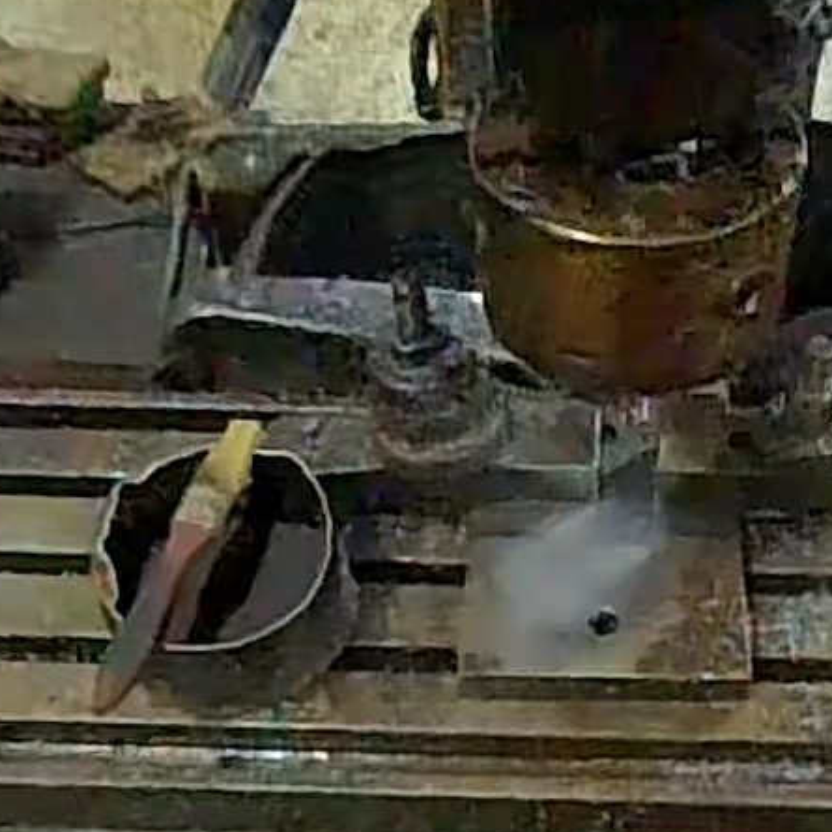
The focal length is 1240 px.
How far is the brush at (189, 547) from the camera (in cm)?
52.2
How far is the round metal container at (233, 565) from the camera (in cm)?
54.9
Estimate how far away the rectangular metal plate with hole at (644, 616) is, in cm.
56.5
